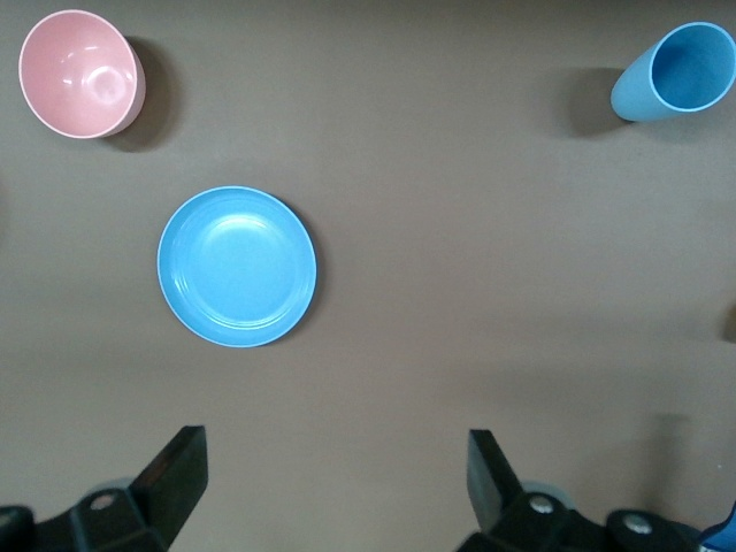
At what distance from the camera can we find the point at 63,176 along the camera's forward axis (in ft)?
1.85

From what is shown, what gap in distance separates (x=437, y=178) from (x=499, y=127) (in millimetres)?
93

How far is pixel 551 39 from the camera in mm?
502

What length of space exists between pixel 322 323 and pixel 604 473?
16.27 inches

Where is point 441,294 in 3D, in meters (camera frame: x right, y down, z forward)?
(0.087, 0.021, 0.552)

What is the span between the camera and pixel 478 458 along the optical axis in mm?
131

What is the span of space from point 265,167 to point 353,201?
0.12 metres

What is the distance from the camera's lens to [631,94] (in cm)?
45.2

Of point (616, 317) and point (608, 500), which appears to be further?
point (608, 500)

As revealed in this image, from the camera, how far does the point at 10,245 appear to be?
581 mm

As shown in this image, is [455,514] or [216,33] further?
[455,514]

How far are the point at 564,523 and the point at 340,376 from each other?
491mm

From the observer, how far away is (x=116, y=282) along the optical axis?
1.900 feet

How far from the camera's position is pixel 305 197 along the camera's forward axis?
547 mm

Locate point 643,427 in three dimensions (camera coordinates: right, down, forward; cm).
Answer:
(34.6, 19.0, 56.0)

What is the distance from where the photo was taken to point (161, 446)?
609 millimetres

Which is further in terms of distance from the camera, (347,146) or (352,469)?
(352,469)

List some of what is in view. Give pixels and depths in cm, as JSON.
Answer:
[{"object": "blue plate", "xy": [237, 267], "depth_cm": 56.2}, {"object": "blue cup", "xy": [673, 75], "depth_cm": 47.4}, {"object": "pink bowl", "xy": [79, 75], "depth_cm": 52.9}]
